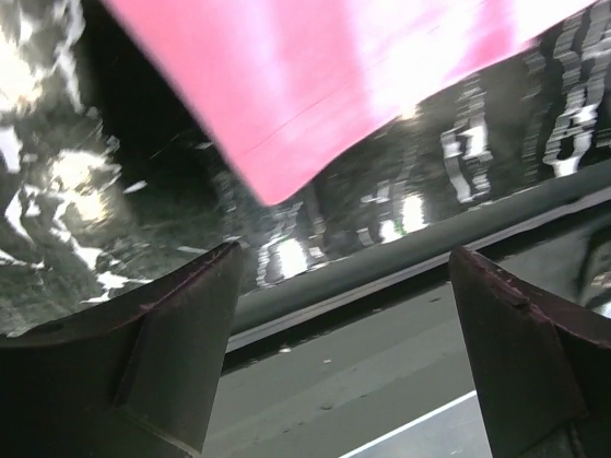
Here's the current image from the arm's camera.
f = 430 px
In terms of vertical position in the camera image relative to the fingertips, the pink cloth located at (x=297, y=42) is further up.
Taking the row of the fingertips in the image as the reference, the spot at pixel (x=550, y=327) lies below it.
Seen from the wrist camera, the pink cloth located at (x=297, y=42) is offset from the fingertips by 1.6 cm to the left.
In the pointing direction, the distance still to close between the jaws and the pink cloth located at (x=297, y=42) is 4.6 cm.
